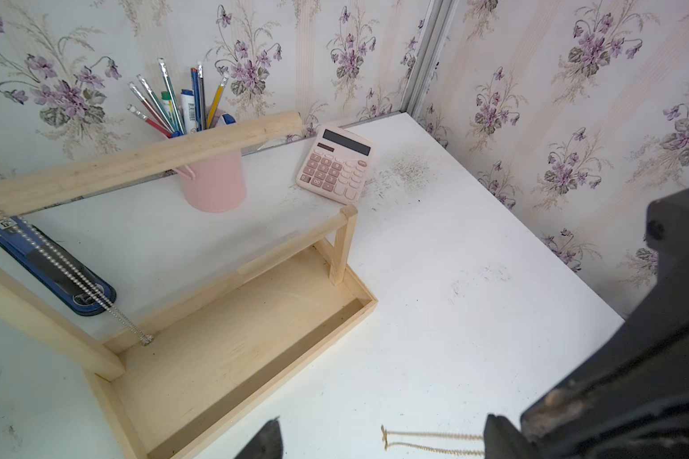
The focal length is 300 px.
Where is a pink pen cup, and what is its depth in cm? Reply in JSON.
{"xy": [211, 177], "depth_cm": 42.6}
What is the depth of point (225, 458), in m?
0.323
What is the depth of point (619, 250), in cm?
63.1
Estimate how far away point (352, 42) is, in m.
0.595
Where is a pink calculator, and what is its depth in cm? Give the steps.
Pixel: (336, 168)
Edges: (308, 152), (367, 177)
Span in the image = √((367 - 308)² + (177 - 152)²) = 64 px
Physical span ≈ 12.1 cm
Depth = focal length × physical span / span in the image = 300 × 12.1 / 64 = 56.7 cm
